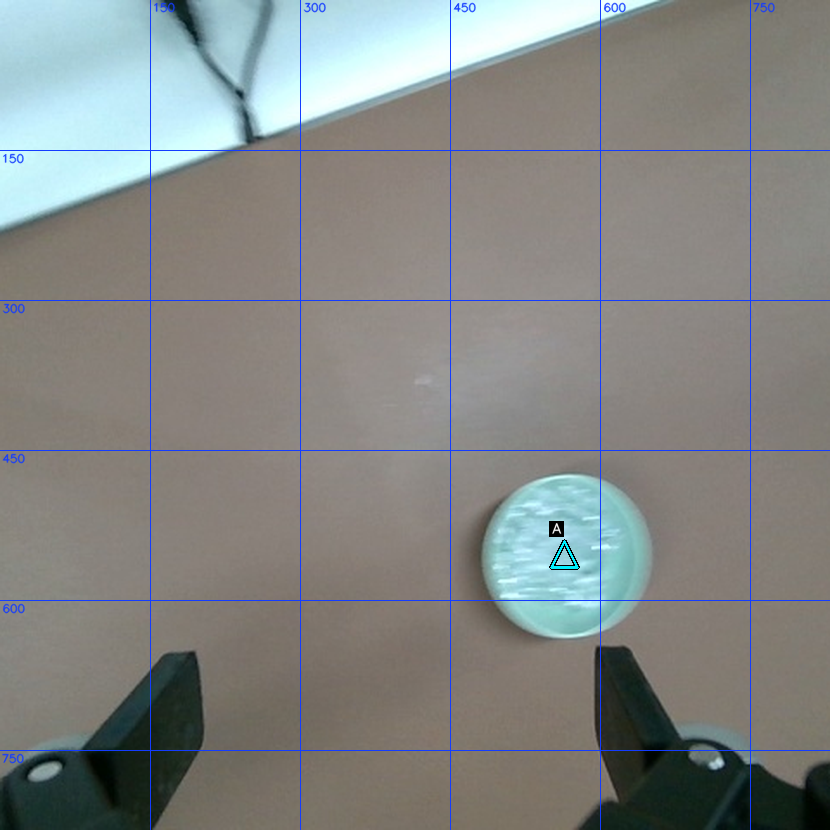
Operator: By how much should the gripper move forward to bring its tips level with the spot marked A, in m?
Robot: 0.41
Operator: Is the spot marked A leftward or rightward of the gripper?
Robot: right
